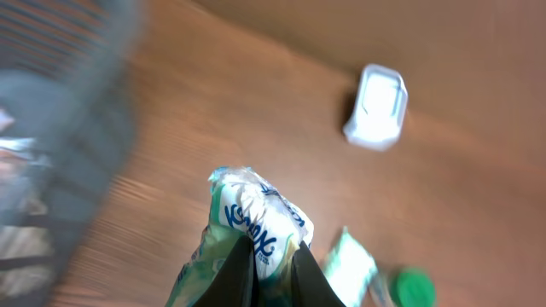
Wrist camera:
1. Say the depth of point (532, 217).
approximately 62.5 cm
2. Say the depth of point (301, 43).
approximately 60.0 cm
3. Say the depth of point (21, 25).
approximately 45.6 cm
4. Say the depth of point (49, 147).
approximately 39.9 cm
5. Say the depth of point (129, 134).
approximately 45.6 cm
6. Say the depth of point (47, 240).
approximately 36.4 cm
7. From this vantage point, how far off is point (199, 31)?
approximately 56.1 cm
8. how far point (532, 217) from point (21, 25)
approximately 108.3 cm
